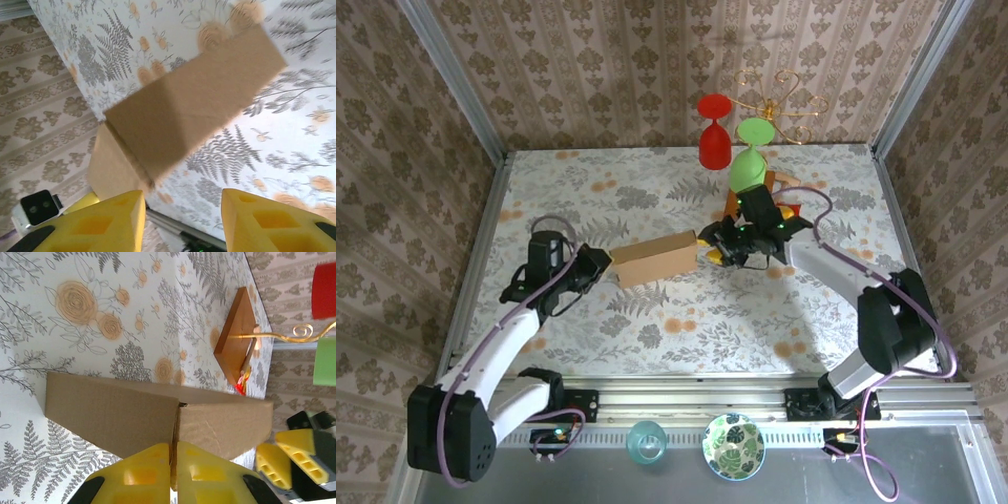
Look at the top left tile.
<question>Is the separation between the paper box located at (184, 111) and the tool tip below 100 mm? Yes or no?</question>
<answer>Yes</answer>
